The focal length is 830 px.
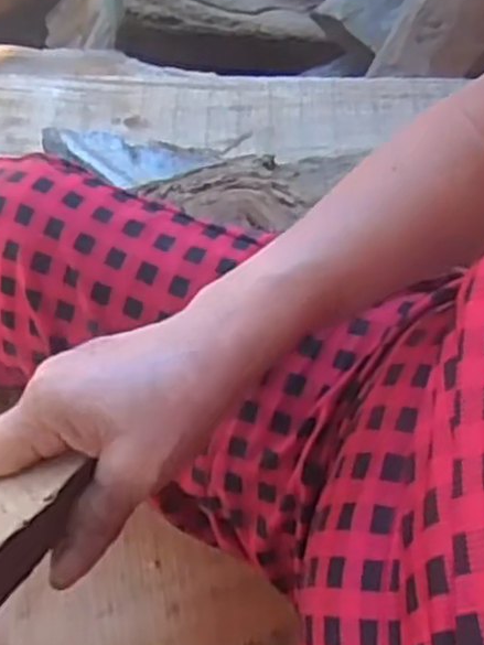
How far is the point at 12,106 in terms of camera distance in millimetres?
813

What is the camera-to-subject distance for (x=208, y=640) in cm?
54.5

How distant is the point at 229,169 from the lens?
607mm

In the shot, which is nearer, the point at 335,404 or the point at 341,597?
the point at 341,597

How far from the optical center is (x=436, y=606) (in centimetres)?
27.1

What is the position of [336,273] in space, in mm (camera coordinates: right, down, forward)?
(41, -22, 357)

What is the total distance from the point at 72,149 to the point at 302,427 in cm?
37.9

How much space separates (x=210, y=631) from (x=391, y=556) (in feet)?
0.785

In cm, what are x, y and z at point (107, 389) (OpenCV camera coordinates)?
(-5.2, 2.5, 33.7)

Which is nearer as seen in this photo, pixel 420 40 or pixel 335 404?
pixel 335 404

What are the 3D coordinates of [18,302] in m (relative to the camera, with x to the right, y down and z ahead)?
(-0.127, -0.013, 0.483)

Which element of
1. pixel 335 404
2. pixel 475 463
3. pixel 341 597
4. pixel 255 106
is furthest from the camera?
pixel 255 106

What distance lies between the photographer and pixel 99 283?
466 millimetres

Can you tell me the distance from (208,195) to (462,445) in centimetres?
36.7

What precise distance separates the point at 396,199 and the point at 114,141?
400 millimetres

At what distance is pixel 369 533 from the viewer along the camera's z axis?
0.355m

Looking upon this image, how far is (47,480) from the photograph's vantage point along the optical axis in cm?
33.7

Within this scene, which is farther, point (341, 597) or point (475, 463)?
point (341, 597)

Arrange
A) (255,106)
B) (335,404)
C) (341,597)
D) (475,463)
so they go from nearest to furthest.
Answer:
1. (475,463)
2. (341,597)
3. (335,404)
4. (255,106)

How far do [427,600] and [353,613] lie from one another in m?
0.076

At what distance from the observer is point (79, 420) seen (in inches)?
13.24

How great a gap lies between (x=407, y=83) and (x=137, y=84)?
26.9 centimetres

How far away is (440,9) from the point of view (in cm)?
78.9
